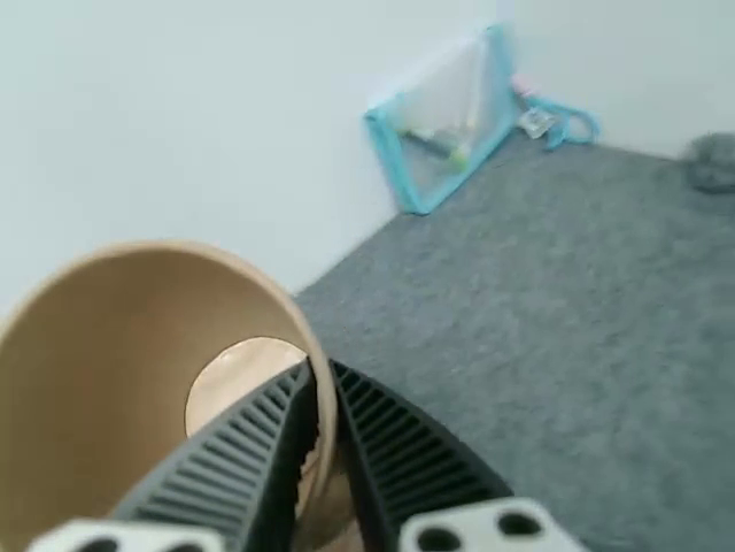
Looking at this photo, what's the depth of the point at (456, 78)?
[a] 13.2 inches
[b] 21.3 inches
[b] 21.3 inches
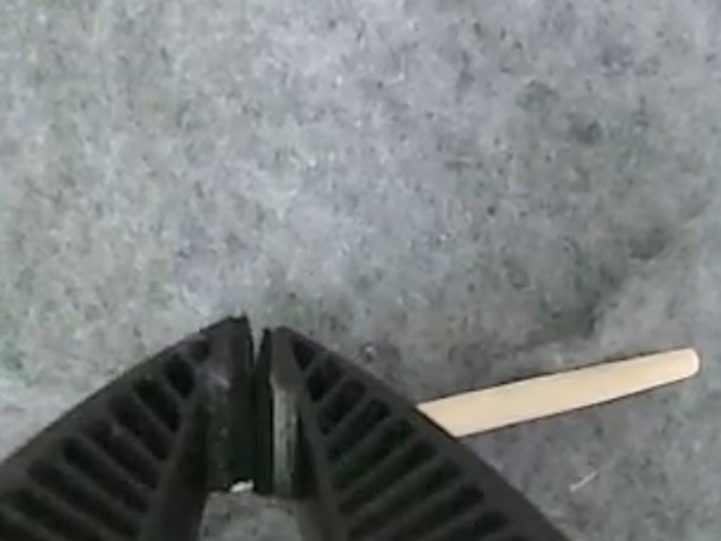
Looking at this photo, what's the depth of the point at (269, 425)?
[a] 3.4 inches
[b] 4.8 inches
[b] 4.8 inches
